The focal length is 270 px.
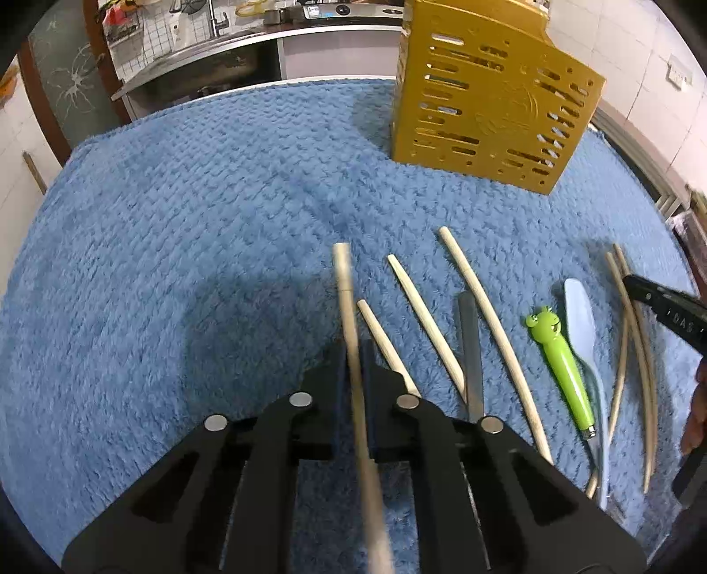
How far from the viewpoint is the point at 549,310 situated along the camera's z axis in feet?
0.425

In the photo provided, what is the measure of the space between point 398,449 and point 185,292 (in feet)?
0.455

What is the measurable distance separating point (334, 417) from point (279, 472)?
26 millimetres

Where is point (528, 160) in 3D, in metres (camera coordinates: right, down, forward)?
(0.140, -0.097, 0.170)

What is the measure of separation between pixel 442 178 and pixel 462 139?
0.036m

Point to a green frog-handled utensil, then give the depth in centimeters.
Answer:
(558, 361), 11.5 centimeters

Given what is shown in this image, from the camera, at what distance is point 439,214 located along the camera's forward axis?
17.1 cm

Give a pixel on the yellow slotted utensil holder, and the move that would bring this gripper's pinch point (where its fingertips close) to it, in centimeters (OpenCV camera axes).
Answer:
(490,101), offset (9.3, -15.6, 0.7)

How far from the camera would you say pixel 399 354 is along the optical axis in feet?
0.412

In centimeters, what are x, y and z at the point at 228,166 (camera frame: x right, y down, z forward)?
(-10.2, -9.5, 19.3)

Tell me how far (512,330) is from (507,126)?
14.2 cm

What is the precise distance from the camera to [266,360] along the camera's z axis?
4.82 inches

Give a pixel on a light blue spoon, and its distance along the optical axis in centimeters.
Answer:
(580,319), 12.9 centimeters

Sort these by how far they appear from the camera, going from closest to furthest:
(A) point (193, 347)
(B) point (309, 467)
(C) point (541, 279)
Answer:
(B) point (309, 467)
(A) point (193, 347)
(C) point (541, 279)

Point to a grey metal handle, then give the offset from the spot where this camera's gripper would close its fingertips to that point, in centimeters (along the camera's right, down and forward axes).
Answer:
(469, 349), offset (5.8, -0.1, -0.7)

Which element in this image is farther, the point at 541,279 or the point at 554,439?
the point at 541,279

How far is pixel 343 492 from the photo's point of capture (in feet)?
0.306

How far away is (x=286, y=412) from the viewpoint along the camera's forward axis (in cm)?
7.2

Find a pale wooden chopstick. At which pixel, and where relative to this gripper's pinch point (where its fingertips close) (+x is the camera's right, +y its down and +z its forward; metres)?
(347,300), offset (-0.003, -0.025, 0.004)

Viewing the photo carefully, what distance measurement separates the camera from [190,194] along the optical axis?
0.178m

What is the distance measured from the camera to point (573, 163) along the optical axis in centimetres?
23.9

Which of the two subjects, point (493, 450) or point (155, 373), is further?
point (155, 373)
